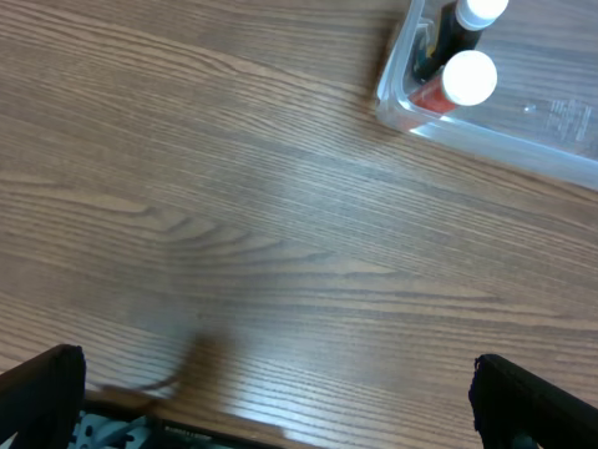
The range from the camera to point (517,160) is 381 millimeters.
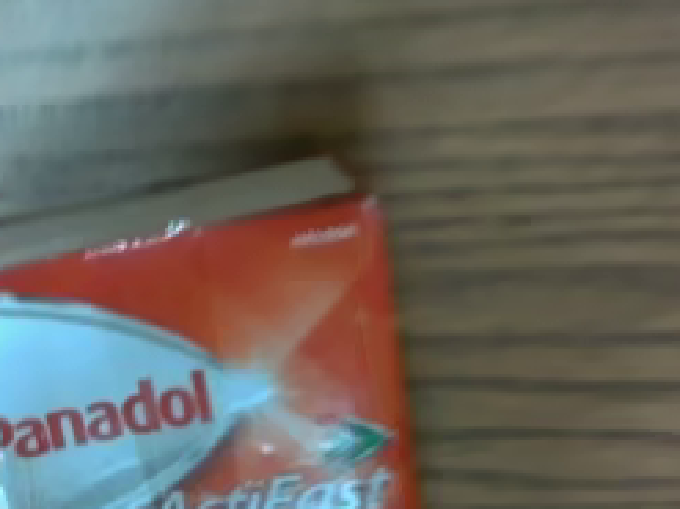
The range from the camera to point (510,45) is 161 millimeters.
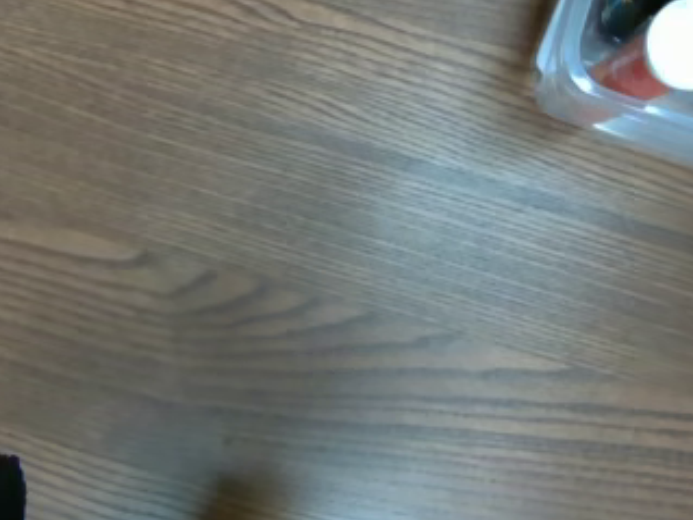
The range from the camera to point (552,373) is 403 millimeters.
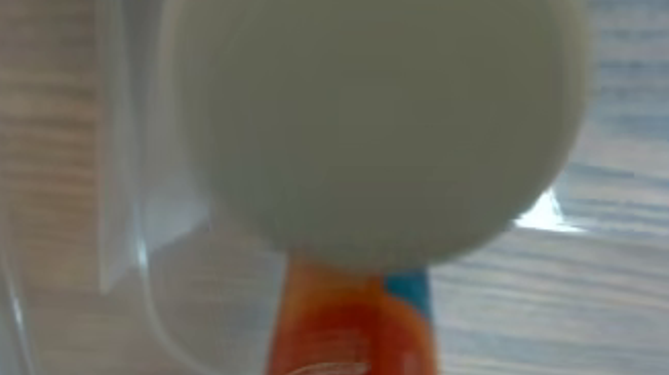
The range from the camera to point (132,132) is 180 millimeters.
